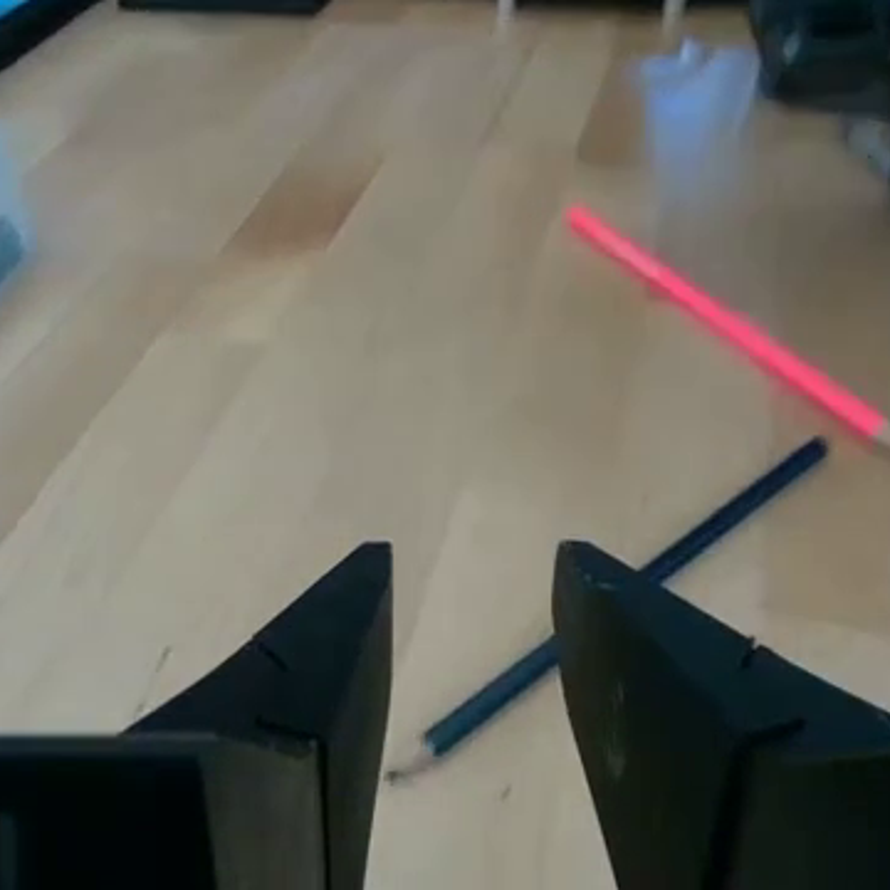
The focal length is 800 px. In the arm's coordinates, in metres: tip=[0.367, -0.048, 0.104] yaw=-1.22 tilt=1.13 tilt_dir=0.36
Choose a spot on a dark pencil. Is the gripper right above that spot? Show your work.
Dark pencil: pixel (737, 510)
Going straight down, the gripper lands at: (462, 863)
Error right in the picture: about 0.090 m
Error up in the picture: about 0.097 m
Picture right, in the arm's axes = (cos(yaw), sin(yaw)) = (cos(-1.22), sin(-1.22)) = (0.344, -0.939)
Picture up, in the arm's axes = (-sin(yaw), cos(yaw)) = (0.939, 0.344)
Move = error right * picture right + error up * picture up = 0.090 * (0.344, -0.939) + 0.097 * (0.939, 0.344) = (0.122, -0.051) m
Target = tip + move = (0.367, -0.048) + (0.122, -0.051) = (0.489, -0.099) m
Distance to move = sqrt(0.122^2 + (-0.051)^2) = 0.132 m
Lined up (within 0.02 m)? 0.132 >= 0.02, so no
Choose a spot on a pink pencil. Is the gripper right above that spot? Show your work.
Pink pencil: pixel (728, 325)
Going straight down, the gripper lands at: (462, 863)
Error right in the picture: about 0.111 m
Error up in the picture: about 0.184 m
Picture right, in the arm's axes = (cos(yaw), sin(yaw)) = (cos(-1.22), sin(-1.22)) = (0.344, -0.939)
Picture up, in the arm's axes = (-sin(yaw), cos(yaw)) = (0.939, 0.344)
Move = error right * picture right + error up * picture up = 0.111 * (0.344, -0.939) + 0.184 * (0.939, 0.344) = (0.211, -0.041) m
Target = tip + move = (0.367, -0.048) + (0.211, -0.041) = (0.578, -0.089) m
Distance to move = sqrt(0.211^2 + (-0.041)^2) = 0.215 m
Lined up (within 0.02 m)? 0.215 >= 0.02, so no
